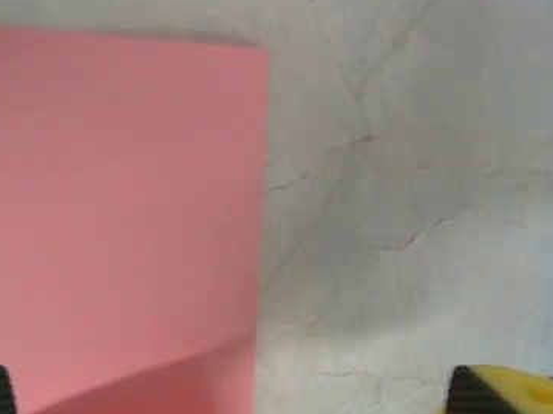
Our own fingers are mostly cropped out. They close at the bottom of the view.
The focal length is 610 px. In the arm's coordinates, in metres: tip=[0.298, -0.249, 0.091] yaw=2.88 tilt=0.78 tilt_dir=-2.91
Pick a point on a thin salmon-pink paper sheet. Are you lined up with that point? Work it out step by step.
Thin salmon-pink paper sheet: at (93, 162)
Spot straight below the gripper: (26, 288)
Gap right in the picture ≈ 0.019 m
Gap up in the picture ≈ 0.030 m
Picture right, in the arm's axes = (cos(yaw), sin(yaw)) = (cos(2.88), sin(2.88)) = (-0.966, 0.259)
Picture up, in the arm's axes = (-sin(yaw), cos(yaw)) = (-0.259, -0.966)
Move = gap right × picture right + gap up × picture up = 0.019 × (-0.966, 0.259) + 0.030 × (-0.259, -0.966) = (-0.026, -0.024) m
Goal = tip + move = (0.298, -0.249) + (-0.026, -0.024) = (0.272, -0.273) m
Distance to move = √((-0.026)² + (-0.024)²) = 0.035 m
Lined up (within 0.02 m)? 0.035 ≥ 0.02, so no
